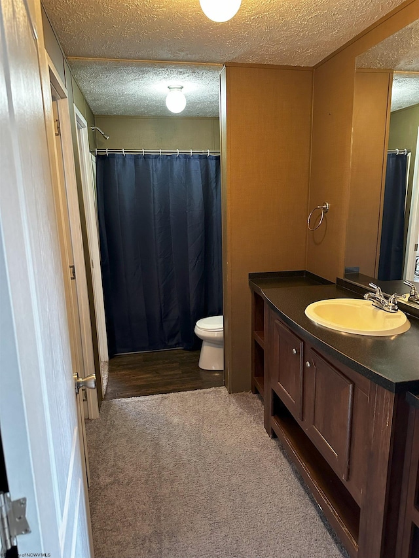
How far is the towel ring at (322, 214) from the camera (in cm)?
248.6
